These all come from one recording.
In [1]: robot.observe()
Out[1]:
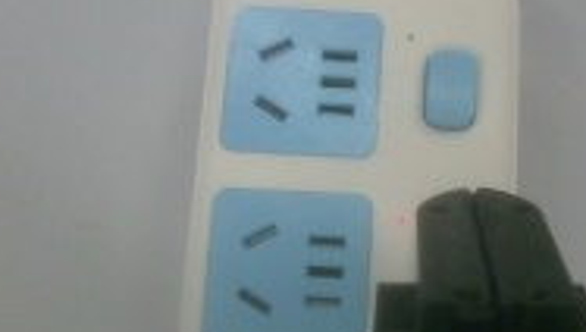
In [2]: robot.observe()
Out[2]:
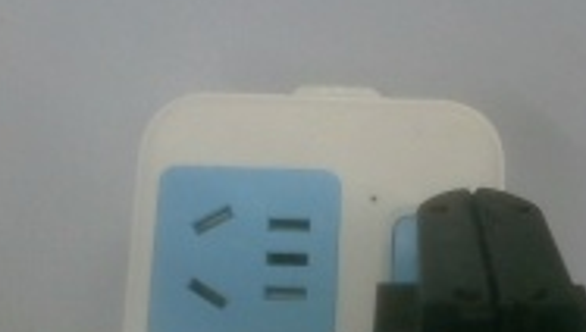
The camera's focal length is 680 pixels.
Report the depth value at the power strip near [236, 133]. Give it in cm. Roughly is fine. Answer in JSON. {"answer_cm": 14}
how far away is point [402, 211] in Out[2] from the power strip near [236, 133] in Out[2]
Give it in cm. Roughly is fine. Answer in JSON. {"answer_cm": 4}
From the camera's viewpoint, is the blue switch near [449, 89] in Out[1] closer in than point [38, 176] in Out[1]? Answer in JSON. {"answer": true}
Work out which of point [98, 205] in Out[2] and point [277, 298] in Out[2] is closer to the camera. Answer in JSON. {"answer": "point [277, 298] in Out[2]"}
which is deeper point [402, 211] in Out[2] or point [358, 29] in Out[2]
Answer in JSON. {"answer": "point [358, 29] in Out[2]"}
